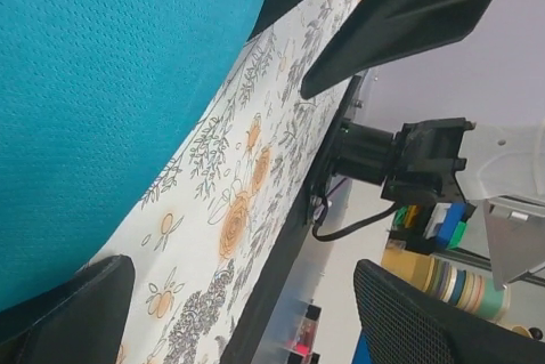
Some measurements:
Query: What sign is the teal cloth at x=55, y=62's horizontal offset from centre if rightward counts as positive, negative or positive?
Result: negative
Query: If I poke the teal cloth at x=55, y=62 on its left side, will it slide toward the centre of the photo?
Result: yes
